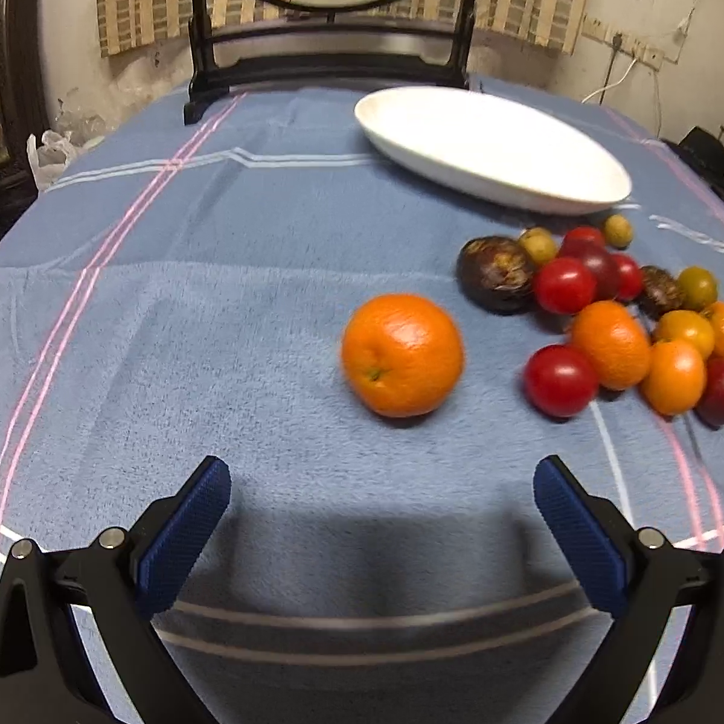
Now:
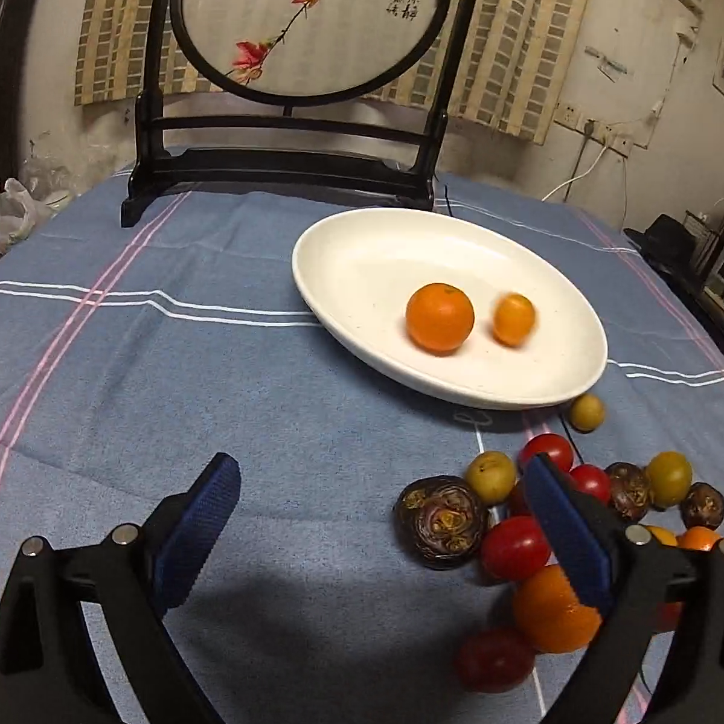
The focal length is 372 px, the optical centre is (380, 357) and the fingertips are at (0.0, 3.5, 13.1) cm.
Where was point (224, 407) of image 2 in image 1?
[306, 211]
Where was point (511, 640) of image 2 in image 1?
[572, 348]
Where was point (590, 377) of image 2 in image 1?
[616, 195]
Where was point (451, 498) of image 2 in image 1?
[505, 247]
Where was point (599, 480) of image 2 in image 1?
[632, 266]
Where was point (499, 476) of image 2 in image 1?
[542, 241]
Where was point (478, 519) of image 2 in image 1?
[529, 264]
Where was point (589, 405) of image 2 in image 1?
[618, 221]
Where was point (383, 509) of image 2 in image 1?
[448, 266]
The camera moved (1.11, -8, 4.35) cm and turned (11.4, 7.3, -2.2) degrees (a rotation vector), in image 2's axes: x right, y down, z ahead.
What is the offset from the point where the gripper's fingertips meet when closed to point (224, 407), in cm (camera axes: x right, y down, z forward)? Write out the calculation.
Match in image 1: (306, 211)
Lens distortion: too large to triangulate
Estimated depth ~ 18.8 cm
Right of the camera ~ -8.5 cm
Down from the camera ~ 2.7 cm
From the fingertips = (right, down, depth) - fingertips = (-8.5, 2.7, 18.8) - (0.0, 3.5, 13.1) = (-8.5, -0.8, 5.7) cm
If I closed now, would that point be between the fingertips? no
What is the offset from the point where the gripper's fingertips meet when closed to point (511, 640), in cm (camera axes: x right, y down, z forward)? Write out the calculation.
Match in image 1: (572, 348)
Lens distortion: too large to triangulate
Estimated depth ~ 10.6 cm
Right of the camera ~ 5.0 cm
Down from the camera ~ 10.9 cm
From the fingertips = (right, down, depth) - fingertips = (5.0, 10.9, 10.6) - (0.0, 3.5, 13.1) = (5.0, 7.4, -2.5) cm
If I closed now, would that point be between the fingertips? no
